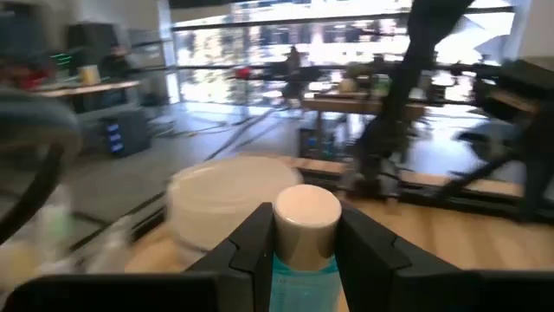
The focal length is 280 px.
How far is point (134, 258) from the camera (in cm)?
45.2
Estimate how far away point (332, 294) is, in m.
0.10
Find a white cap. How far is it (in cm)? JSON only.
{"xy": [306, 206], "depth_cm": 9.4}
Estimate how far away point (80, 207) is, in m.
2.37
